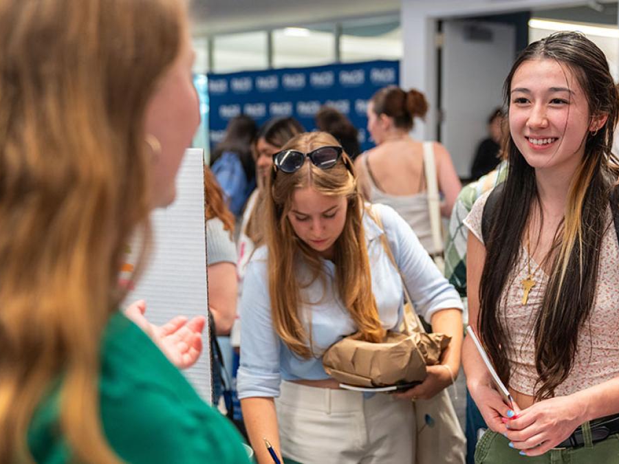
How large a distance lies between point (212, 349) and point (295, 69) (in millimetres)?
7700

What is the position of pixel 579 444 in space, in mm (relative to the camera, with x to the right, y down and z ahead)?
(561, 442, 1649)

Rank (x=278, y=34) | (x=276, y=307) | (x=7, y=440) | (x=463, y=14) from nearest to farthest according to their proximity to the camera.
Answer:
1. (x=7, y=440)
2. (x=276, y=307)
3. (x=463, y=14)
4. (x=278, y=34)

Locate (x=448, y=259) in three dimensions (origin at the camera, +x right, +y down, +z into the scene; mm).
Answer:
(487, 96, 2783)

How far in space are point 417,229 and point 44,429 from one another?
3.60m

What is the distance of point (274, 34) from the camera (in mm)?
10739

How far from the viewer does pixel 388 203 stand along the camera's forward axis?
13.9ft

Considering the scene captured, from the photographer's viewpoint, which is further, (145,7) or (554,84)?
(554,84)

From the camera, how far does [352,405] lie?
209cm

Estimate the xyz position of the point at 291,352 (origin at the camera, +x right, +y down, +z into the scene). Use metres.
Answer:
(-0.05, 0.32, 2.14)

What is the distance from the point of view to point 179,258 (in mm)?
1797

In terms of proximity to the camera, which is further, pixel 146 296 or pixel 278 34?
pixel 278 34

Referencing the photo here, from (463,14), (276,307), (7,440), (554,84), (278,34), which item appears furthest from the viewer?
(278,34)

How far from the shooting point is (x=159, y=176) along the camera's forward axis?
79 centimetres

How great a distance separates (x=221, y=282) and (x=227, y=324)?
0.16 m

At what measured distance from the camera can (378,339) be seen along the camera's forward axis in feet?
6.94

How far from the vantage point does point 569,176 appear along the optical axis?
171cm

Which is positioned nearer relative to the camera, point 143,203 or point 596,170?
point 143,203

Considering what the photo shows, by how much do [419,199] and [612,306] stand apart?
8.53ft

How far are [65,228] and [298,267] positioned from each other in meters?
1.53

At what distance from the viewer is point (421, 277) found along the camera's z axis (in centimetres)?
235

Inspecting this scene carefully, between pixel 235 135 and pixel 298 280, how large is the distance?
144 inches

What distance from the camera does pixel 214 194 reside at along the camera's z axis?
3.08 m
